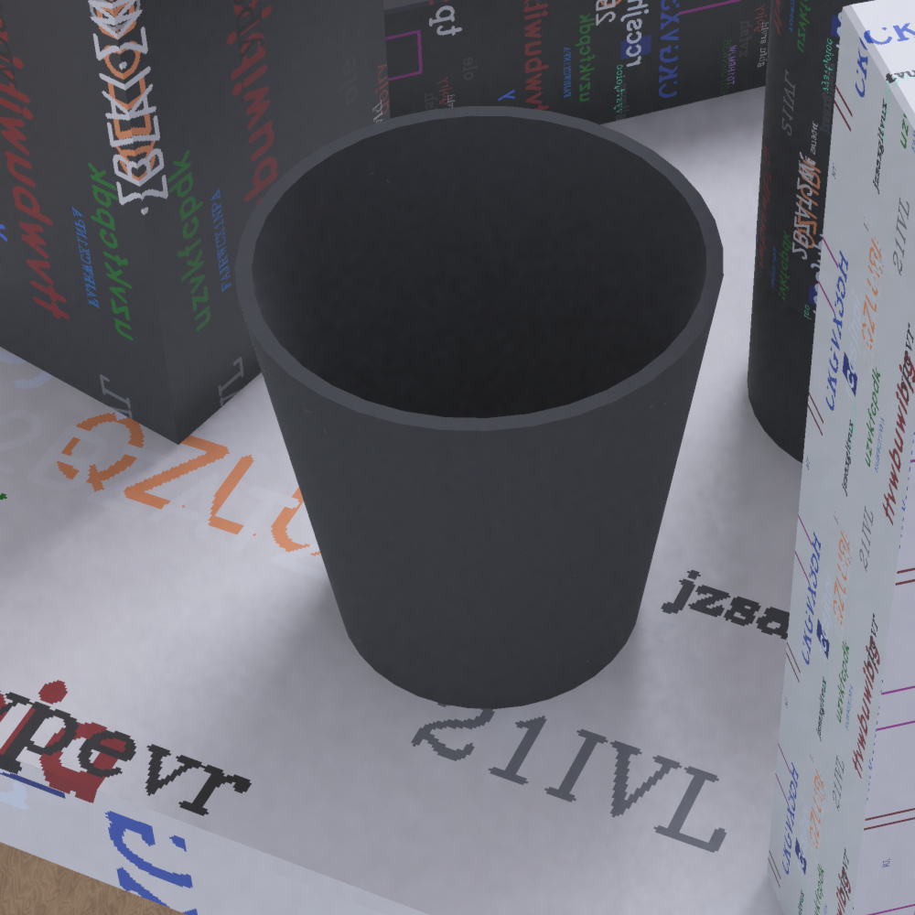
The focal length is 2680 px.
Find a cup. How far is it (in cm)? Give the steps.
Location: (483, 323)
Opposite edges: (377, 672), (519, 108)
Span in pixels = √((519 − 377)² + (672 − 108)²) = 582 px
Physical span ≈ 11.2 cm
Distance = focal length × physical span / span in pixels = 2680 × 11.2 / 582 = 51.6 cm
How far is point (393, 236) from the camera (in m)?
0.512
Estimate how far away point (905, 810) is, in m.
0.415
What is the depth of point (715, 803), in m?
0.498
